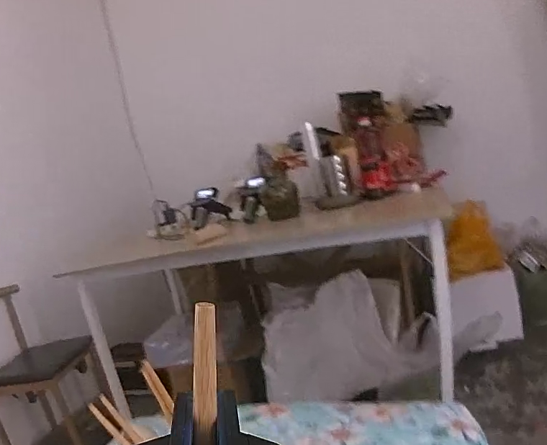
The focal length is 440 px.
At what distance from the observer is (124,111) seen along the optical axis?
2.646 metres

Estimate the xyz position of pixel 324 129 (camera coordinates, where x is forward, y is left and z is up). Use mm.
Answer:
(2142, -257, 457)

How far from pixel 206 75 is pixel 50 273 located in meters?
1.378

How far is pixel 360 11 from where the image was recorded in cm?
207.8

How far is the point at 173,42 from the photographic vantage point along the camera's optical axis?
8.061ft

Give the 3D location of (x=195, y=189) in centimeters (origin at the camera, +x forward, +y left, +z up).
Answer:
(253.9, 44.6, 19.8)

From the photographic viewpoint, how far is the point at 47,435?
156.3 centimetres

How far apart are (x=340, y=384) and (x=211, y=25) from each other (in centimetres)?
200.1

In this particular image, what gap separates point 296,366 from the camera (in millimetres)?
1486

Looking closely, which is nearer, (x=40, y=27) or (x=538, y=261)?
(x=538, y=261)

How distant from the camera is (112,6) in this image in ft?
8.390

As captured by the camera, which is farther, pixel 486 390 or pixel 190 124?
pixel 190 124

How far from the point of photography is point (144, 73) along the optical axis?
2.561 meters

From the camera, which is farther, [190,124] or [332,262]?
[190,124]

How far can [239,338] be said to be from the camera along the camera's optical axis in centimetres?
151.8

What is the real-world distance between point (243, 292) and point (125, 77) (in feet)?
5.118

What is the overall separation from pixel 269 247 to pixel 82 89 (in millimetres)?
1837

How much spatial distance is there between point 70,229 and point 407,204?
5.335ft

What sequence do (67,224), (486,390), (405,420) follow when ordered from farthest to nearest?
(67,224) → (486,390) → (405,420)

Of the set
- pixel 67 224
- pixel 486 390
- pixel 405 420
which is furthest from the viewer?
pixel 67 224

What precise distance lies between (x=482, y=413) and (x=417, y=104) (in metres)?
1.358

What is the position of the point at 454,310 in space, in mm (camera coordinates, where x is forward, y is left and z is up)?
(1587, -706, -311)

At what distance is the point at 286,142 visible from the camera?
2303 mm
